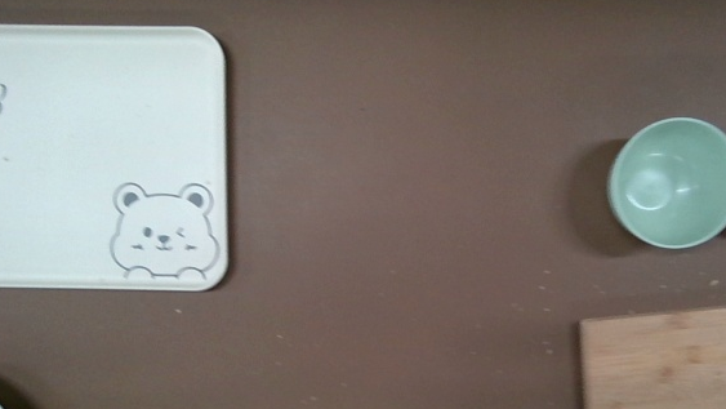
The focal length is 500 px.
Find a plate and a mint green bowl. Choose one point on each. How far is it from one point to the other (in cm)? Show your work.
Plate: pixel (107, 116), depth ≈ 51.7 cm
Mint green bowl: pixel (677, 176), depth ≈ 49.0 cm
Difference across the image ≈ 58.4 cm
Depth difference = 51.7 - 49.0 = 2.7 cm
Distance = √(difference across the image² + depth difference²) = √(58.4² + 2.7²) = 58.5 cm
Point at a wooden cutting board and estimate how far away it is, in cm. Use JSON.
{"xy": [698, 395], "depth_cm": 51.3}
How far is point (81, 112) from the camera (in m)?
0.518
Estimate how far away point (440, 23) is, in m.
0.503
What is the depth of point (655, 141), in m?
0.474
